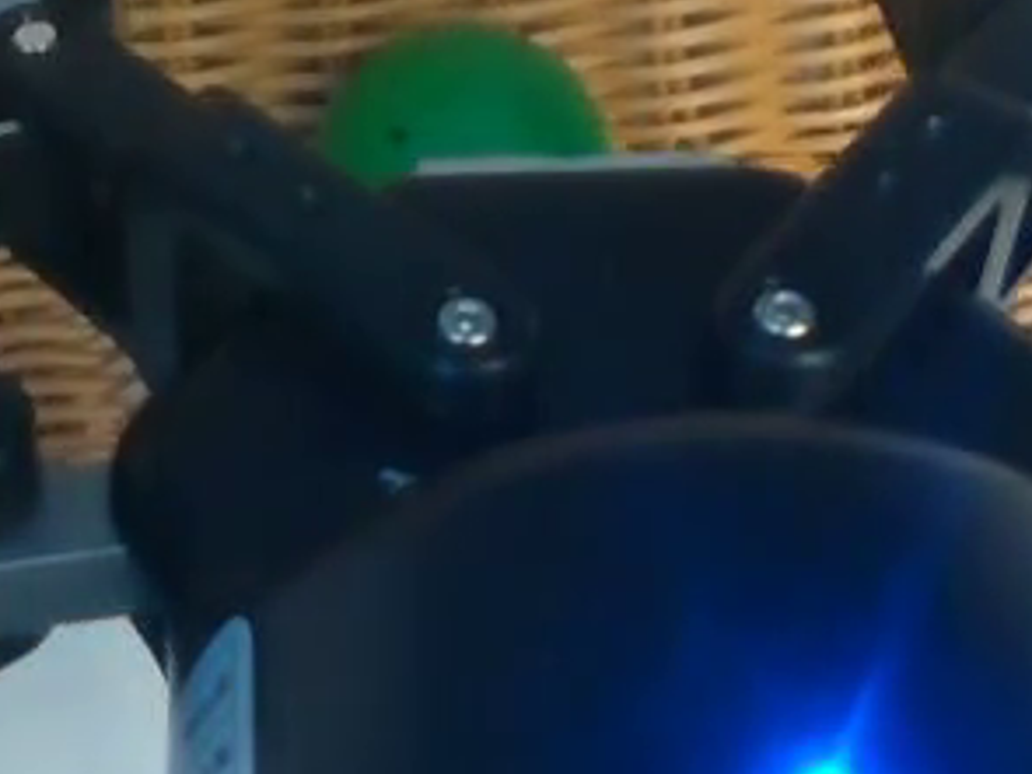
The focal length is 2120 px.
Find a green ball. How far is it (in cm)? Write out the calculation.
Pixel: (463, 89)
Opposite edges: (326, 116), (579, 82)
Span in the image = √((579 − 326)² + (116 − 82)²) = 255 px
Actual span ≈ 3.8 cm
Distance = focal length × actual span ÷ span in the image = 2120 × 3.8 ÷ 255 = 31.6 cm
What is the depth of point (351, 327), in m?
0.138
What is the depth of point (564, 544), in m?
0.115
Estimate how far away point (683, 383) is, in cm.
13.5
